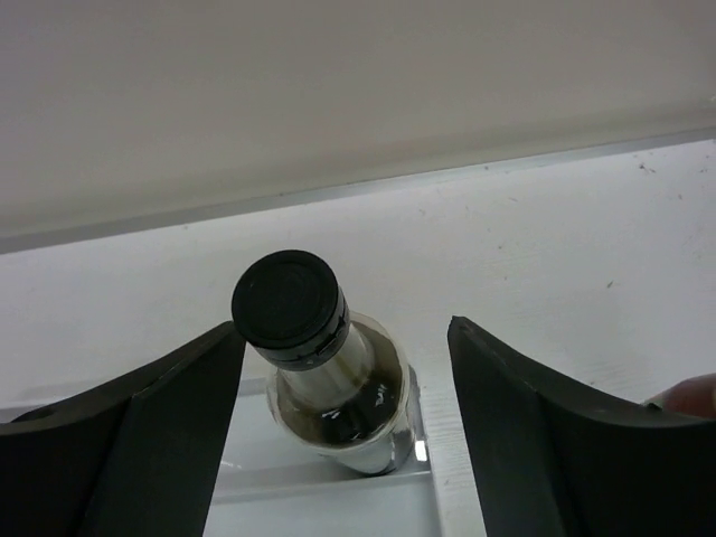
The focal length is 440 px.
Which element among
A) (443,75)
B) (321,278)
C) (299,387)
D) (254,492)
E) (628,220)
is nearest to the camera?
(321,278)

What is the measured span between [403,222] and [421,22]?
17.4cm

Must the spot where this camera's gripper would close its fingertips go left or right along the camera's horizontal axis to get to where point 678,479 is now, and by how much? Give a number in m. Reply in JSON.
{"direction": "right", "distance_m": 0.039}

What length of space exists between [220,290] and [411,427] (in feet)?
0.720

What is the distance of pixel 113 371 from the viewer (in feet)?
1.302

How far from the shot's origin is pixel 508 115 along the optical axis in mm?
423

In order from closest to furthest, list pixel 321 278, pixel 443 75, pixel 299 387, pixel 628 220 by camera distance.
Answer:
pixel 321 278 → pixel 299 387 → pixel 443 75 → pixel 628 220

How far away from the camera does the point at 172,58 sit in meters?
0.335

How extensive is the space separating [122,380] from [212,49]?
0.313 m

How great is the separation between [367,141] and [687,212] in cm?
30.4

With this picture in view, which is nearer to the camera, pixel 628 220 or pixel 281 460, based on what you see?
pixel 281 460

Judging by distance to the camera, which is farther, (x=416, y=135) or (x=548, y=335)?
(x=416, y=135)

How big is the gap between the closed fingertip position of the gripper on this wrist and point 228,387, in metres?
0.041

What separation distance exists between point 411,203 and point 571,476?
393 mm

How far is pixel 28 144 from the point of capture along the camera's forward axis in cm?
39.6

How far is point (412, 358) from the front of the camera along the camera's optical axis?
36.6 centimetres

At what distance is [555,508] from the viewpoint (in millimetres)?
70

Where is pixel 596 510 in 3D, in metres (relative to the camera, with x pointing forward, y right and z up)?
(0.061, 0.033, -0.034)

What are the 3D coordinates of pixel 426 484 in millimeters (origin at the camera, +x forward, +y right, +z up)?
(317, 49, -154)

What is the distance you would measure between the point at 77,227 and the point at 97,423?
511mm

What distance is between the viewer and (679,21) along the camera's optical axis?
0.349m

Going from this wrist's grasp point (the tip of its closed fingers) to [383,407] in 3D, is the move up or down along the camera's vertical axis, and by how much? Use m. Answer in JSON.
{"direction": "down", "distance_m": 0.037}

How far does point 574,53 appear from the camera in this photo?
0.365 meters

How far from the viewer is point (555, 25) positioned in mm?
340

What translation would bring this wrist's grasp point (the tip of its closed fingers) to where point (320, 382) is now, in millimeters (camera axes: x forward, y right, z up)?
(4, -9, -19)

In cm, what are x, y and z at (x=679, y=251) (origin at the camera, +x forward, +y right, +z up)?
(38.1, 28.0, 1.9)

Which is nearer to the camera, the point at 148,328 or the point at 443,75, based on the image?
the point at 443,75
